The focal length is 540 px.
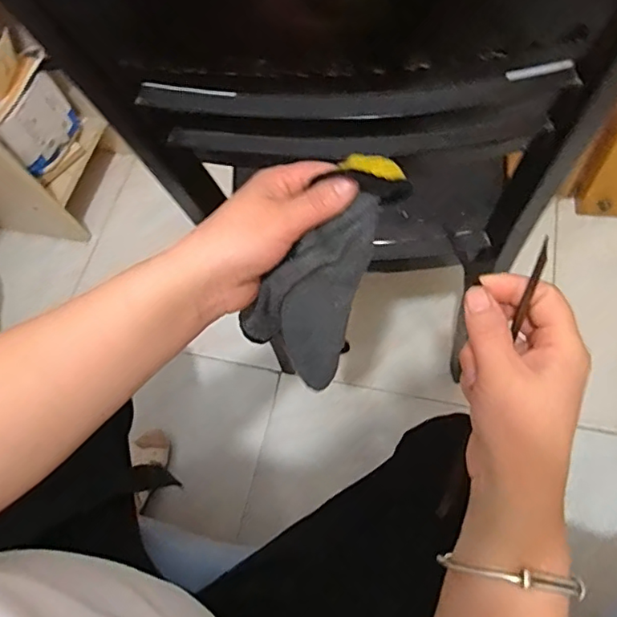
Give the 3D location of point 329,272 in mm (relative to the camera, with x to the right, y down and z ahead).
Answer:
(14, -24, 349)

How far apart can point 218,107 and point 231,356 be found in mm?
757

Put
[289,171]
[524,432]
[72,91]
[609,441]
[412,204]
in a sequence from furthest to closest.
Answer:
[72,91] → [609,441] → [412,204] → [289,171] → [524,432]

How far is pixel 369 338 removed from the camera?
109.1 cm

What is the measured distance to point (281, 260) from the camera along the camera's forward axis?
338 mm

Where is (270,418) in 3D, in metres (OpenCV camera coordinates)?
(-0.069, 0.202, 1.045)

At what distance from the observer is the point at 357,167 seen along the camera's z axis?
0.325 m

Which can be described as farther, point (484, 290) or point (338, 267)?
point (338, 267)

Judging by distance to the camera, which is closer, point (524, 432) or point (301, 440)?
point (524, 432)

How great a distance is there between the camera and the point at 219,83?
1.208 ft

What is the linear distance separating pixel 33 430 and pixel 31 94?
0.929 m

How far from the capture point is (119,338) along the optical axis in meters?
0.318

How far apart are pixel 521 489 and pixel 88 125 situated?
1220 mm

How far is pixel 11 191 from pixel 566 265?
114.1 cm

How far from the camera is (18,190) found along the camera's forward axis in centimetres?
113.9

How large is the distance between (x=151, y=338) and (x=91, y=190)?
1176mm

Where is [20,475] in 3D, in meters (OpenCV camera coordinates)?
(-0.162, 0.092, 0.322)

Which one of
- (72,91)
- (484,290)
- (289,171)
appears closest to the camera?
(484,290)

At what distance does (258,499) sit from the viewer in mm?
985

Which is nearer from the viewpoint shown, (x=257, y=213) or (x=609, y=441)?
(x=257, y=213)

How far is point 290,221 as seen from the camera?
0.322 meters

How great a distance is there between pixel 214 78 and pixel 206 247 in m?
0.129

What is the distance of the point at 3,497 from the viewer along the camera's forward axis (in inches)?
12.76
